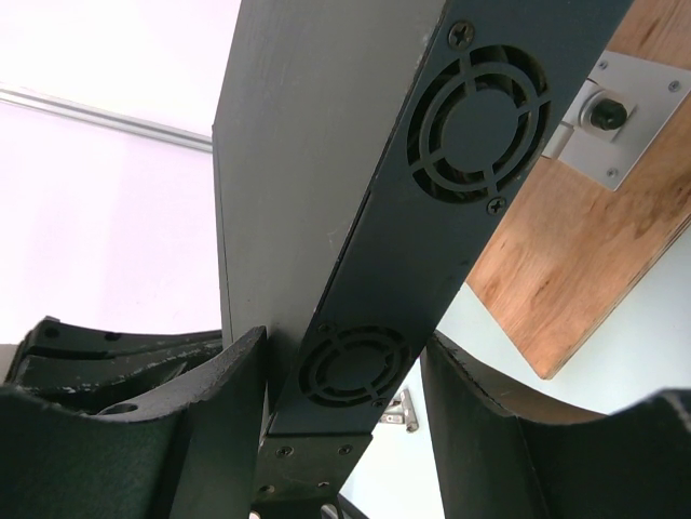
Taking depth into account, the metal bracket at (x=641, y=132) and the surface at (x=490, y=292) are 206 millimeters apart.
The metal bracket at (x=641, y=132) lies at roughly 342 millimeters from the camera.
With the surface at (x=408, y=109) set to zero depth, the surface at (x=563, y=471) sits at -41 millimeters.
